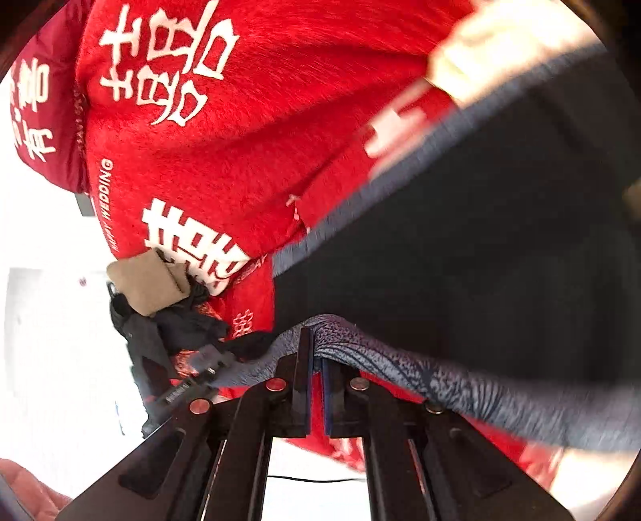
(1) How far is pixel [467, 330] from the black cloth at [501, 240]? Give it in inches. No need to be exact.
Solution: 3 inches
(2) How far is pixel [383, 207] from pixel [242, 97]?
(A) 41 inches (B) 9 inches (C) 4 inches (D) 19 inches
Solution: (B) 9 inches
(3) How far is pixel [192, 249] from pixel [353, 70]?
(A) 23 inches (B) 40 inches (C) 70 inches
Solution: (A) 23 inches
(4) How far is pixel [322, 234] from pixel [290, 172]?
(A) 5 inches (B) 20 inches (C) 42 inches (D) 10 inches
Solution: (A) 5 inches
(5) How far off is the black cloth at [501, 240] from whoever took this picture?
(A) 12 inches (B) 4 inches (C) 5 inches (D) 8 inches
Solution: (C) 5 inches
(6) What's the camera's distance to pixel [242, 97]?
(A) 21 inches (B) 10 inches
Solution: (B) 10 inches
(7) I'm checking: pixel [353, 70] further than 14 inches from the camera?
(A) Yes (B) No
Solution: (B) No
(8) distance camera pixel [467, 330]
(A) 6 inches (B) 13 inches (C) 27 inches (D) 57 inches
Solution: (A) 6 inches
